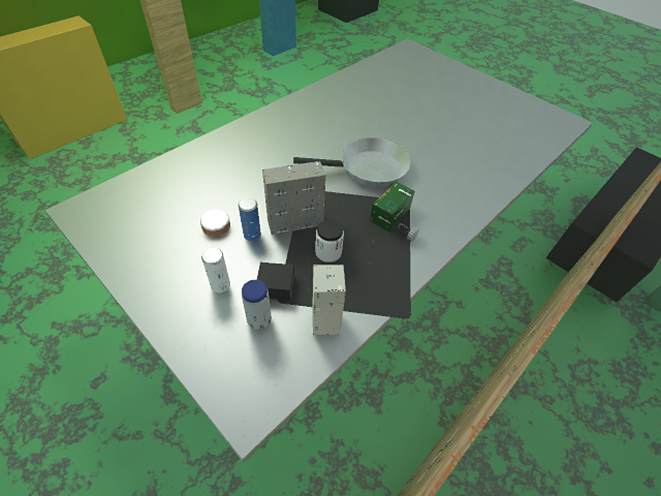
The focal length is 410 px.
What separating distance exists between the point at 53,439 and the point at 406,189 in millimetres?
1467

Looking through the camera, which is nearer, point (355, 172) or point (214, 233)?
point (214, 233)

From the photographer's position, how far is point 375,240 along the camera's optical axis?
1251 millimetres

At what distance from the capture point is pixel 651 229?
1.84 meters

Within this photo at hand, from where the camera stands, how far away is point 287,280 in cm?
108.2

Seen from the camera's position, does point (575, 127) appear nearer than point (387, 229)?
No

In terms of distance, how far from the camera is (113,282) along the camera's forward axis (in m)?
1.11

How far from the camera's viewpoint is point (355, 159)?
4.859 feet

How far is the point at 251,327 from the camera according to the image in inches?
40.91

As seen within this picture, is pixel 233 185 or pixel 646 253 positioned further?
pixel 646 253

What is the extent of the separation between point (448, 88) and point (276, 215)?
1119mm

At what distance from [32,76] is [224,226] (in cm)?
169.1

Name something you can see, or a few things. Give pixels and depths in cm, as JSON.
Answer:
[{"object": "jar", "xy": [329, 240], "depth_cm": 111.1}, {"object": "can", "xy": [249, 218], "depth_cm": 114.6}, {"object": "pan", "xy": [370, 161], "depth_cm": 147.8}, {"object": "box", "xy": [327, 299], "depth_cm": 91.3}]

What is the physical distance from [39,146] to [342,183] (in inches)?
75.84

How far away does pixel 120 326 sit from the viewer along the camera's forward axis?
1705 mm

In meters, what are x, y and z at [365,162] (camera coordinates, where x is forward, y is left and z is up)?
(1.473, -0.123, 0.304)

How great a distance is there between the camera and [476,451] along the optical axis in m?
1.47

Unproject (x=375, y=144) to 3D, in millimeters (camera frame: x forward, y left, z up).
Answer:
(1507, -164, 379)
